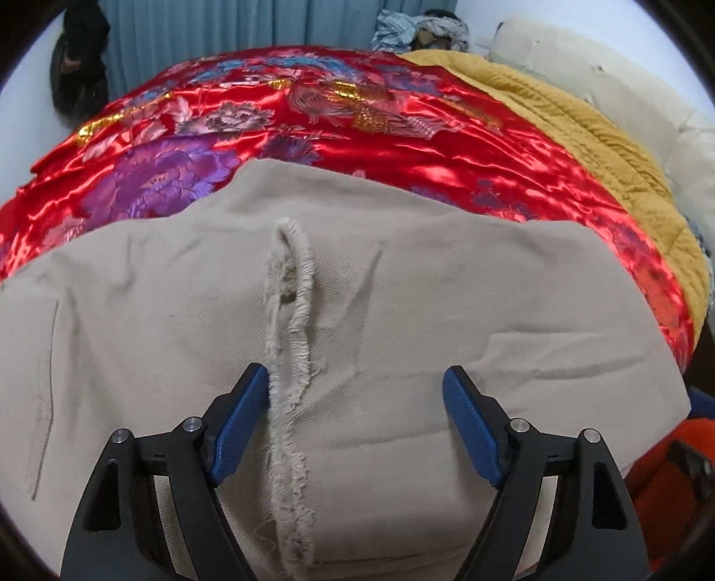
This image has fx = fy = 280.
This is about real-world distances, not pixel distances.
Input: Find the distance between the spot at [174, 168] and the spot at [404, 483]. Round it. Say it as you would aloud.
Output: twenty-nine centimetres
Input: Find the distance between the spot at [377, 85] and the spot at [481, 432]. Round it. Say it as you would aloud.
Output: sixty-two centimetres
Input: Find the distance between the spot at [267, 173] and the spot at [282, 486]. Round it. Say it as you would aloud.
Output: seventeen centimetres
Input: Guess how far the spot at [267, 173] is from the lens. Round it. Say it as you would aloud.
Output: fifteen centimetres
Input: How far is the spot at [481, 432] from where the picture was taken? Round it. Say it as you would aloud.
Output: seven centimetres
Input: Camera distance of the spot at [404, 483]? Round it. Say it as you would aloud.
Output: nine centimetres
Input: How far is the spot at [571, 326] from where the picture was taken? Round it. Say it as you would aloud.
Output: fourteen centimetres
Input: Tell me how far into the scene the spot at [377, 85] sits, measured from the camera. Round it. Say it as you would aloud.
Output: forty-six centimetres
